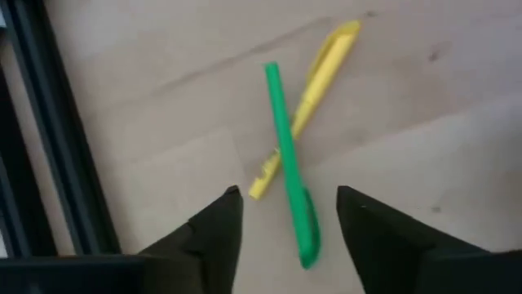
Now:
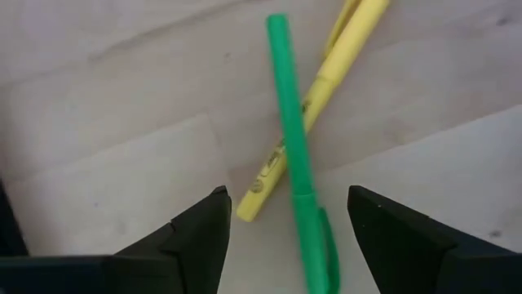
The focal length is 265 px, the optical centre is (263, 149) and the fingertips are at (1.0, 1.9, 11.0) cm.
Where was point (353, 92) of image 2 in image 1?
[328, 110]
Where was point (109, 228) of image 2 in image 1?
[165, 205]
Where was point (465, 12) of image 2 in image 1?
[405, 52]
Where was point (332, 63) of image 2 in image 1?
[311, 91]
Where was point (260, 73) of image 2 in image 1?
[263, 99]
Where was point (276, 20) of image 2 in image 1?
[271, 67]
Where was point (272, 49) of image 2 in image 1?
[269, 86]
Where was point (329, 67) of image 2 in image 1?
[309, 94]
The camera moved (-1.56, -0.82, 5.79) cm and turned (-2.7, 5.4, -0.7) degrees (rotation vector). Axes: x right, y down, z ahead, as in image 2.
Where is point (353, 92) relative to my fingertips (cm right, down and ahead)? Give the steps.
In image 1: (328, 110)
Lens distortion: small
With the camera's turn undone = (328, 110) rotated by (2.7, -5.4, 0.7) degrees = (303, 99)
Shift in x = 303 - 353 = -50 px
Pixels from centre = 303 - 263 = 40 px
Depth = (focal length × move right - pixels from centre × move ahead) / shift = (265 × (-1.56) - 40 × 5.79) / (-50) = (-413.4 - 231.6) / (-50) = -645 / (-50) = 12.9 cm
Right of the camera = (x - centre x) × depth / focal length = (353 - 263) × 12.9 / 265 = 4.4 cm
Down from the camera = (y - centre y) × depth / focal length = (92 - 149) × 12.9 / 265 = -2.8 cm
From the fingertips = (right, down, depth) - fingertips = (4.4, -2.8, 12.9) - (1.0, 1.9, 11.0) = (3.4, -4.7, 1.9) cm
Would the fingertips close on that exact spot? no
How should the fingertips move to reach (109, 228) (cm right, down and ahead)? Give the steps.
In image 1: (165, 205)
Lens distortion: small
With the camera's turn undone = (165, 205) rotated by (2.7, -5.4, 0.7) degrees = (136, 193)
Shift in y = 193 - 228 = -35 px
Pixels from centre = 193 - 149 = 44 px
Depth = (focal length × move down - pixels from centre × move ahead) / shift = (265 × (-0.82) - 44 × 5.79) / (-35) = (-217.3 - 254.76) / (-35) = -472.06 / (-35) = 13.5 cm
Right of the camera = (x - centre x) × depth / focal length = (109 - 263) × 13.5 / 265 = -7.8 cm
Down from the camera = (y - centre y) × depth / focal length = (228 - 149) × 13.5 / 265 = 4.0 cm
From the fingertips = (right, down, depth) - fingertips = (-7.8, 4.0, 13.5) - (1.0, 1.9, 11.0) = (-8.8, 2.1, 2.5) cm
Would the fingertips close on that exact spot? no
